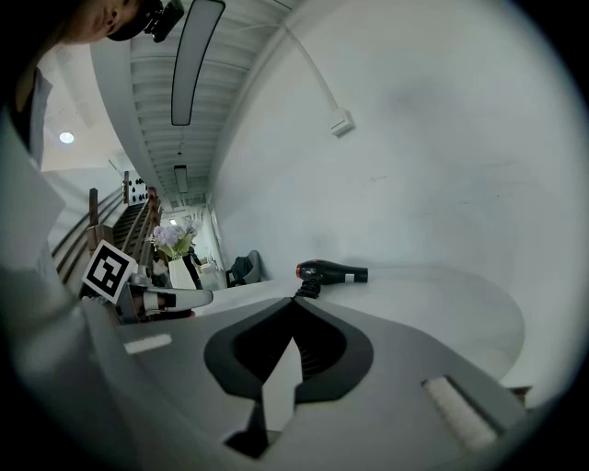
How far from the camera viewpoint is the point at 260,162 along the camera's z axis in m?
0.990

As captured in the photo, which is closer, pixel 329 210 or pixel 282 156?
pixel 329 210

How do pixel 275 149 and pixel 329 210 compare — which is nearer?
pixel 329 210

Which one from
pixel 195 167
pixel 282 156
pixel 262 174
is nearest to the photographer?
pixel 282 156

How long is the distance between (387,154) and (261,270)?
4.599 feet

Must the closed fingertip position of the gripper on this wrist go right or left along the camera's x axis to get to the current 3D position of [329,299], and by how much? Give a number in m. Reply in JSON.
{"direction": "right", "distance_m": 0.106}

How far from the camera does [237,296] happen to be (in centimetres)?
51.9

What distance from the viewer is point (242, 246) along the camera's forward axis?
173.9cm

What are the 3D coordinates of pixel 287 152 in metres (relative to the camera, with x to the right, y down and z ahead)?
(-0.043, -0.469, 0.748)

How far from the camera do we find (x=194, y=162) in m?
2.193

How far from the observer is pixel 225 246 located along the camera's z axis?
8.754ft

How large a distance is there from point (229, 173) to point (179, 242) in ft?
5.023

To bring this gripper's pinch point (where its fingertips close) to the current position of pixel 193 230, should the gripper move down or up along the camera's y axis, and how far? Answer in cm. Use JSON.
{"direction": "up", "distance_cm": 5.9}

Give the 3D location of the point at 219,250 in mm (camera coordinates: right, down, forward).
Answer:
(-2074, 509, 3540)

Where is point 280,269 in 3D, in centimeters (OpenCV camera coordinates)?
(-12.0, 30.9, 110.9)

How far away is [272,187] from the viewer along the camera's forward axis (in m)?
0.935

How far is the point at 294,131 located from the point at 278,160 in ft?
0.708

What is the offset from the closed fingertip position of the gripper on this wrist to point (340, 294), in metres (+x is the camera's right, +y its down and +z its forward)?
(0.142, 0.130, 0.269)

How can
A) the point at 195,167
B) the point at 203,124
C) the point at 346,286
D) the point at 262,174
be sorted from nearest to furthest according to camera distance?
the point at 346,286 → the point at 262,174 → the point at 203,124 → the point at 195,167

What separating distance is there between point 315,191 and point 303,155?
0.205 metres

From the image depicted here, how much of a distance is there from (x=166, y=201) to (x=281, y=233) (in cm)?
412.9

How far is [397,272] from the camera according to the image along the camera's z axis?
0.387 meters

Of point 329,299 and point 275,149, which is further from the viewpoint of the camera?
point 275,149

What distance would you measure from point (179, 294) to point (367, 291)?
0.422 m

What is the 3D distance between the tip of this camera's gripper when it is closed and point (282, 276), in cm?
104.2

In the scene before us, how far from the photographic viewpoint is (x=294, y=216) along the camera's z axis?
32.42 inches

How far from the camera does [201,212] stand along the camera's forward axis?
169.06 inches
